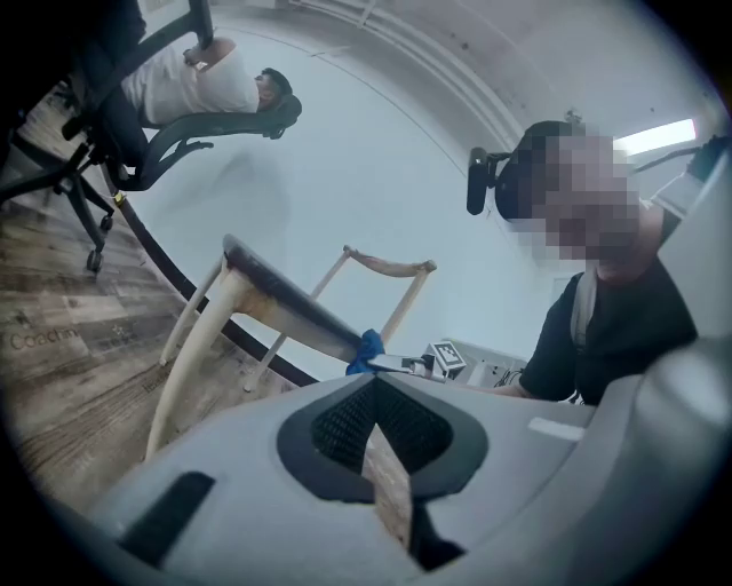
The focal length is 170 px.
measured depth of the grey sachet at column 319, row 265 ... No grey sachet in this image
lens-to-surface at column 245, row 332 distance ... 0.75 m
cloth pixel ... column 366, row 349
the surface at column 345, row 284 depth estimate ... 0.95 m
